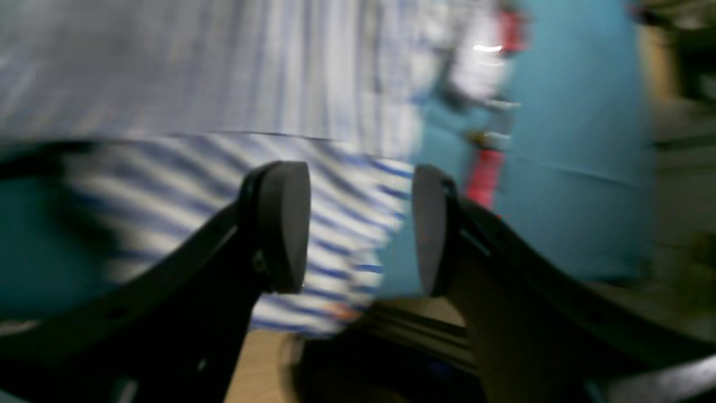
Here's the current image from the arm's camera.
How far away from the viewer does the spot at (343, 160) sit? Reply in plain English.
9.6 inches from the camera.
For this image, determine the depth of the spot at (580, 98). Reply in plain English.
Its depth is about 22.3 inches.
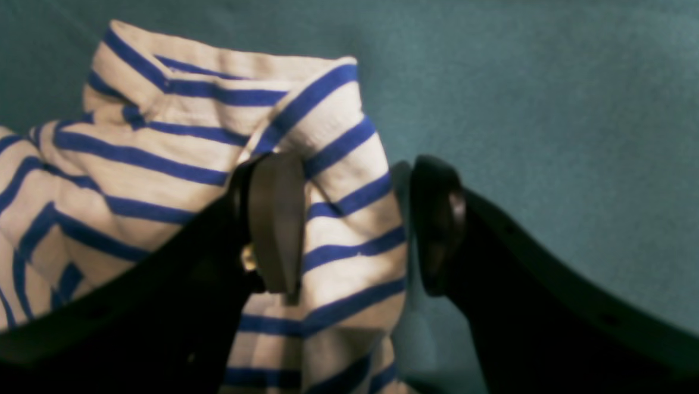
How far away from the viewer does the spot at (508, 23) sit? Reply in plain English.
4.3 inches from the camera.
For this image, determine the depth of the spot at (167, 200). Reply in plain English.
Its depth is about 4.2 inches.
